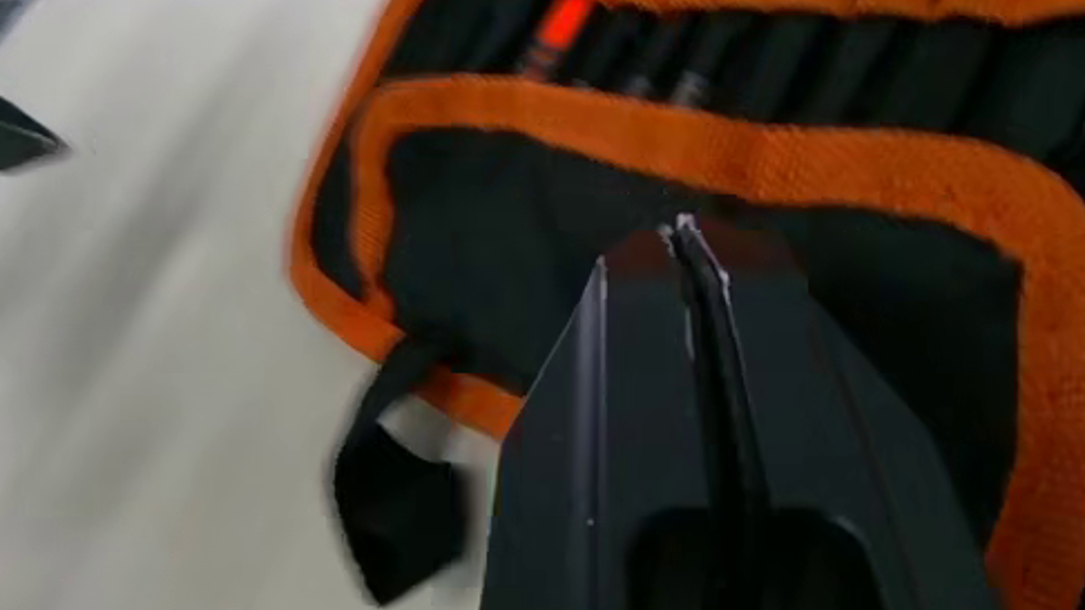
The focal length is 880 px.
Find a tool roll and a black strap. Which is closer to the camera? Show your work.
Tool roll: pixel (934, 5), depth ≈ 13.8 cm
Black strap: pixel (398, 497), depth ≈ 16.0 cm
Compare the depths: 13.8 < 16.0
Answer: tool roll
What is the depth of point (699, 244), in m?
0.086
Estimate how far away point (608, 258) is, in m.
0.082
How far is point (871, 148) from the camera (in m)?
0.125
